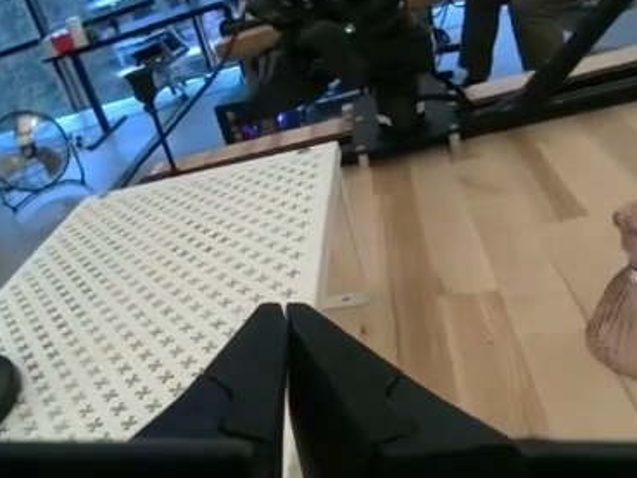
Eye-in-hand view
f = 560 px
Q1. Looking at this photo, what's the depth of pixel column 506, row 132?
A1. 69.3 centimeters

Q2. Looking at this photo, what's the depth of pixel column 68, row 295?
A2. 31.8 centimeters

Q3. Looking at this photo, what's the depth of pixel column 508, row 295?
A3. 44.2 centimeters

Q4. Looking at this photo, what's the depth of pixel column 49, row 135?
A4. 354.4 centimeters

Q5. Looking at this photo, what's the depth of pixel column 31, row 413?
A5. 22.9 centimeters

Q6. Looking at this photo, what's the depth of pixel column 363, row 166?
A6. 71.4 centimeters

